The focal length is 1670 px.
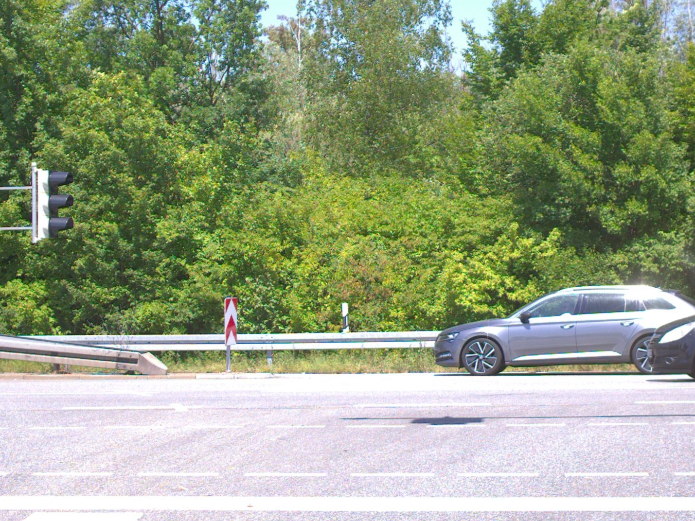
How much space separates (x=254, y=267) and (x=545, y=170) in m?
6.71

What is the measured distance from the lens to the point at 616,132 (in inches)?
1291

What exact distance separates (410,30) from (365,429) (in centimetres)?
2890

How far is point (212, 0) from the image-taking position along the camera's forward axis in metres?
40.8

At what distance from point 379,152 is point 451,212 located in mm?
8861

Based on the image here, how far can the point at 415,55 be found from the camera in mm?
42450

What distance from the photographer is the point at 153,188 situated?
116 ft

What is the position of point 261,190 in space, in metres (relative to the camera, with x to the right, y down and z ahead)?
(-1.92, -1.56, 37.33)

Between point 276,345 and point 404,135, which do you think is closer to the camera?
point 276,345

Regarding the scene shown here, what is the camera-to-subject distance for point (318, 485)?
33.8 ft

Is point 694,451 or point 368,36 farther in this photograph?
point 368,36

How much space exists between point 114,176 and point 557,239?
968 centimetres

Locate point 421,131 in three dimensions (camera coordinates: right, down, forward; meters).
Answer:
(2.02, -3.49, 45.37)

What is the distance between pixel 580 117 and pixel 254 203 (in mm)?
7159

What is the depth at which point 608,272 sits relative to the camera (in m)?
32.7

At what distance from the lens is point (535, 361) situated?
1099 inches

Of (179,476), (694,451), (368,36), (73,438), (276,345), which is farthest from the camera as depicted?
(368,36)

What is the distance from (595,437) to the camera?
1324 centimetres

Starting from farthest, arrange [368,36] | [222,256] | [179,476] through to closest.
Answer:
[368,36] > [222,256] > [179,476]

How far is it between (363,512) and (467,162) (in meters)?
34.9

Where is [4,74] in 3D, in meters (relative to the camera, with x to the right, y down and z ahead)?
(-8.13, -4.38, 39.53)

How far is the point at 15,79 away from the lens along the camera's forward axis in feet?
123
